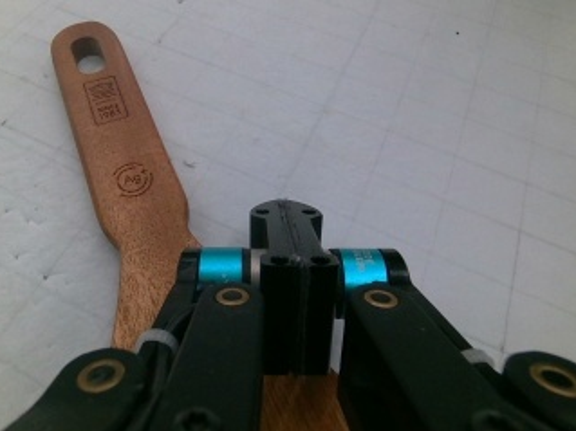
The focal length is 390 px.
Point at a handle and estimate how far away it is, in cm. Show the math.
Location: (136, 188)
Edges: (89, 188), (174, 170)
Span in the image = sqrt((174 - 89)^2 + (188 - 170)^2) = 87 px
True span ≈ 2.5 cm
Depth = focal length * true span / span in the image = 390 * 2.5 / 87 = 11.2 cm
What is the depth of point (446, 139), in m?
0.137
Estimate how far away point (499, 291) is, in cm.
11.2
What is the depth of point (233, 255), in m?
0.079
